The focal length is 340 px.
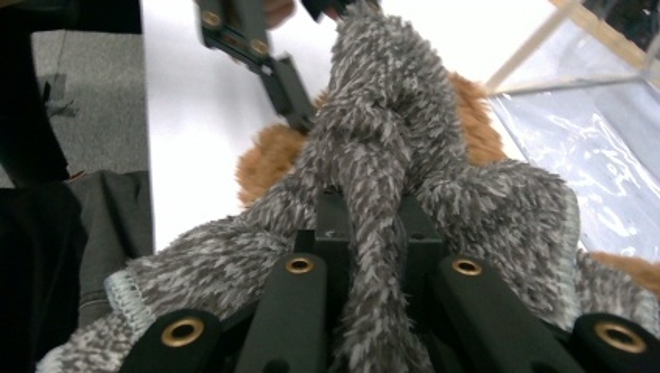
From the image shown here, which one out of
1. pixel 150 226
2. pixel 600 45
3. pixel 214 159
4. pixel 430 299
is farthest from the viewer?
pixel 600 45

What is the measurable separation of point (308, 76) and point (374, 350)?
0.286 meters

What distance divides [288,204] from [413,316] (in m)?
0.045

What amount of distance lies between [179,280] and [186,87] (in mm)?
254

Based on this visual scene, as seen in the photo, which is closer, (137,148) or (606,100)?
(606,100)

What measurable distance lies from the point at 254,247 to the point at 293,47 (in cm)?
29.5

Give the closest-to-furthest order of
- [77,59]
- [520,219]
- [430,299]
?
[430,299] < [520,219] < [77,59]

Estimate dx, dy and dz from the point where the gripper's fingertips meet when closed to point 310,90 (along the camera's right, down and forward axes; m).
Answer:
(-0.026, -0.096, 0.192)

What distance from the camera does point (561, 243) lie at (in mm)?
90

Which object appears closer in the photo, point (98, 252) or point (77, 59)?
point (98, 252)

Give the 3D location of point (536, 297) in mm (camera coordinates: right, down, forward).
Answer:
(52, 28, 84)

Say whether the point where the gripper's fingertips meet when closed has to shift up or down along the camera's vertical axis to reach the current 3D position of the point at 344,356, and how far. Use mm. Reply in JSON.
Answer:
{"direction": "down", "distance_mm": 24}

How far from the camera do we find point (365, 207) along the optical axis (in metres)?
0.083

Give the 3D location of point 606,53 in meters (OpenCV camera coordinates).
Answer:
(0.323, -0.156, 0.390)

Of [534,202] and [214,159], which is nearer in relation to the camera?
[534,202]

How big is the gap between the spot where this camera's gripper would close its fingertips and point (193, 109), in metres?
0.217

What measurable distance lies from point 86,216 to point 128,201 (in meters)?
0.040

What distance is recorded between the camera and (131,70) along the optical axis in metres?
1.304

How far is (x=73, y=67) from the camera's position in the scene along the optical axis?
128.0cm

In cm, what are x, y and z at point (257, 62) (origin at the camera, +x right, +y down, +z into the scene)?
(-3.1, -5.4, 14.5)

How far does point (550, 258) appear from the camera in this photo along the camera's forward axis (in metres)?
0.088

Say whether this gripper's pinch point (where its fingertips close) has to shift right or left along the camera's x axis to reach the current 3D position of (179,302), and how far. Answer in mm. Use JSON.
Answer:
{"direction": "left", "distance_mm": 43}

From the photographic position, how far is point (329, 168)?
97mm

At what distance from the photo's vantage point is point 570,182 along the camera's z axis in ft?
0.891

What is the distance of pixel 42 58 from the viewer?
1.291 m

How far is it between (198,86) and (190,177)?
9.8cm

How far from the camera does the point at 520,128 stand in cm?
30.3
